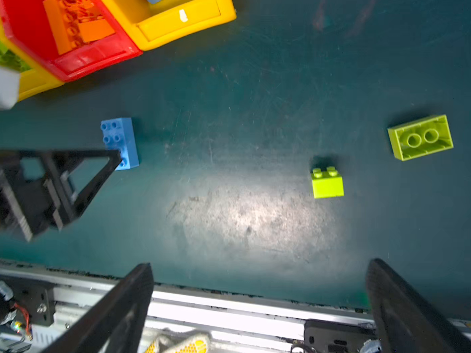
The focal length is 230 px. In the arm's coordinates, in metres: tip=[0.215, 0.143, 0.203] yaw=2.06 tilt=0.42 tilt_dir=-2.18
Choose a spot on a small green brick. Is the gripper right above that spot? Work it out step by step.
Small green brick: at (327, 183)
Going straight down, the gripper lands at: (279, 174)
Offset right in the picture: about 0.055 m
Offset up in the picture: about -0.002 m
Picture right, in the arm's axes = (cos(yaw), sin(yaw)) = (cos(2.06), sin(2.06)) = (-0.470, 0.883)
Picture up, in the arm's axes = (-sin(yaw), cos(yaw)) = (-0.883, -0.470)
Move = offset right * picture right + offset up * picture up = 0.055 * (-0.470, 0.883) + (-0.002) * (-0.883, -0.470) = (-0.024, 0.050) m
New position = tip + move = (0.215, 0.143) + (-0.024, 0.050) = (0.191, 0.193) m
Distance to move = sqrt((-0.024)^2 + 0.050^2) = 0.055 m
Lined up (within 0.02 m)? 0.055 >= 0.02, so no
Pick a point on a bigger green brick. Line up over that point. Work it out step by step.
Bigger green brick: at (420, 137)
Going straight down, the gripper lands at: (279, 174)
Offset right in the picture: about 0.145 m
Offset up in the picture: about 0.045 m
Picture right, in the arm's axes = (cos(yaw), sin(yaw)) = (cos(2.06), sin(2.06)) = (-0.470, 0.883)
Picture up, in the arm's axes = (-sin(yaw), cos(yaw)) = (-0.883, -0.470)
Move = offset right * picture right + offset up * picture up = 0.145 * (-0.470, 0.883) + 0.045 * (-0.883, -0.470) = (-0.108, 0.107) m
New position = tip + move = (0.215, 0.143) + (-0.108, 0.107) = (0.107, 0.250) m
Distance to move = sqrt((-0.108)^2 + 0.107^2) = 0.152 m
Lined up to begin with (within 0.02 m)? 0.152 >= 0.02, so no
